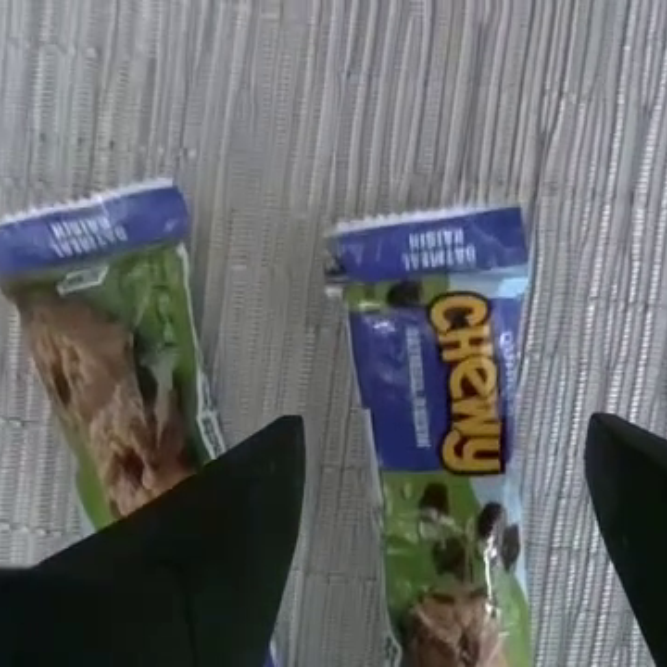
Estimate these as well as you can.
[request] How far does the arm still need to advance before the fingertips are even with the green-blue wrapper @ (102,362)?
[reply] 1.4 centimeters
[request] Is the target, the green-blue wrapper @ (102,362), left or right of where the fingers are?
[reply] Left
